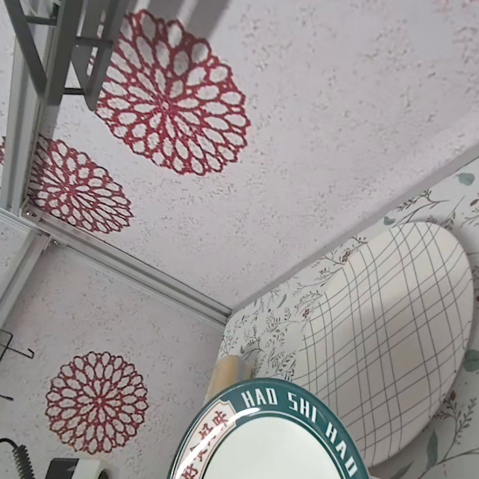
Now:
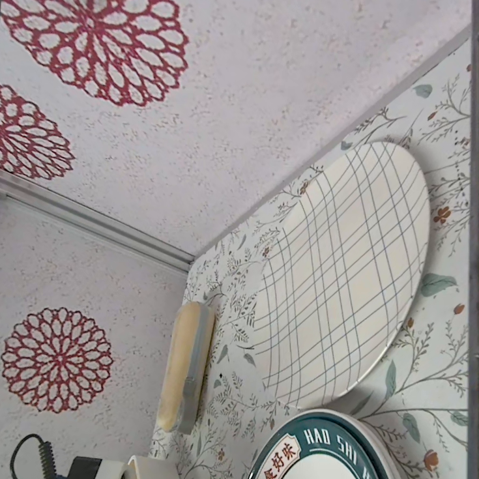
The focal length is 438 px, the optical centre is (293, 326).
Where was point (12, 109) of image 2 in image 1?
[84, 172]
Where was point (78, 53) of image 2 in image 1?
[151, 129]
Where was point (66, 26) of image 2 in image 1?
[143, 107]
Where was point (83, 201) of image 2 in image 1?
[134, 254]
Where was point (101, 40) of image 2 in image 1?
[172, 120]
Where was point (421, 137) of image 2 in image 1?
[464, 221]
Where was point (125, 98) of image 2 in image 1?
[187, 168]
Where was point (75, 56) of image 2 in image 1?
[147, 131]
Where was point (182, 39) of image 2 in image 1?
[244, 122]
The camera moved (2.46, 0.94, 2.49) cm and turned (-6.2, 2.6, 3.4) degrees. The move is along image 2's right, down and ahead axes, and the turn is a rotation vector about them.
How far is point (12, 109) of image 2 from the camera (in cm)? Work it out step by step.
In image 1: (84, 172)
Lens distortion: small, but non-square pixels can throw off triangulation
Estimated depth ≈ 60.9 cm
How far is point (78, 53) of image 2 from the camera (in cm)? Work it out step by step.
In image 1: (151, 129)
Lens distortion: small, but non-square pixels can throw off triangulation
Estimated depth ≈ 51.5 cm
